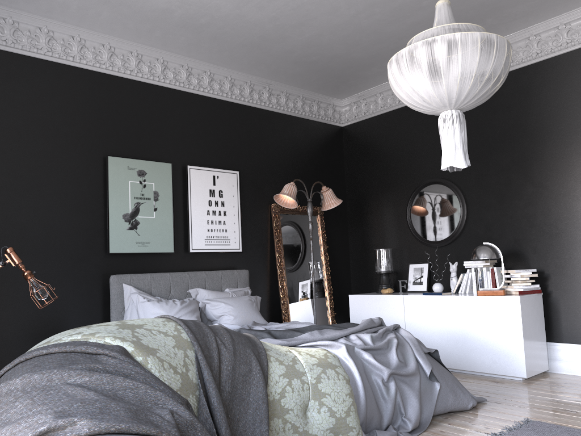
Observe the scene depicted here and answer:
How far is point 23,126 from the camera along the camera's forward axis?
4.96 metres

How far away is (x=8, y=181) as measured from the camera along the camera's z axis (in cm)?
483

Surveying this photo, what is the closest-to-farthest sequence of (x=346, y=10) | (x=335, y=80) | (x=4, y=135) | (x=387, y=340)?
(x=387, y=340), (x=4, y=135), (x=346, y=10), (x=335, y=80)

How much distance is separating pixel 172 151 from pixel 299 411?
4.87 meters

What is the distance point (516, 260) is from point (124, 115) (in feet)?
15.9

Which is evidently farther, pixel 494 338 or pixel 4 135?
pixel 494 338

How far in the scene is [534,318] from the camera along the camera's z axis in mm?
5421

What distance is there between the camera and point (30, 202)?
4.94 metres

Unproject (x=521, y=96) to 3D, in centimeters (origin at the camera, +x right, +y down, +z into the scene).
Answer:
(273, -155, 594)

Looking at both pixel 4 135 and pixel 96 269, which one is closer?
pixel 4 135

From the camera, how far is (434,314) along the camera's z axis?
600 centimetres

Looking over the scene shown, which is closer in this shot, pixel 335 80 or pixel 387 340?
pixel 387 340

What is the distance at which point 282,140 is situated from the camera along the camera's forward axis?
7215mm

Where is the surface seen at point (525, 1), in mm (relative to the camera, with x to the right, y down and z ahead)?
(2418, -2335, 5186)

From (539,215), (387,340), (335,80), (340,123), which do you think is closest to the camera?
(387,340)

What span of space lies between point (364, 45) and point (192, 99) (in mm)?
2203

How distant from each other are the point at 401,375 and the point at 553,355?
2642 millimetres

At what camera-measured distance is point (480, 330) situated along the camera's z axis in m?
5.57

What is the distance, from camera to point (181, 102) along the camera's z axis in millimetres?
6173

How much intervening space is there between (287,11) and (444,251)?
360cm

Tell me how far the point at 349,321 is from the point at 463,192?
2.65 meters

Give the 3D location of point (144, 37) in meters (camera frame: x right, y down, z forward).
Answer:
(-1.62, -2.12, 5.58)

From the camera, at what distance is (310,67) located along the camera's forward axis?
6.63 m
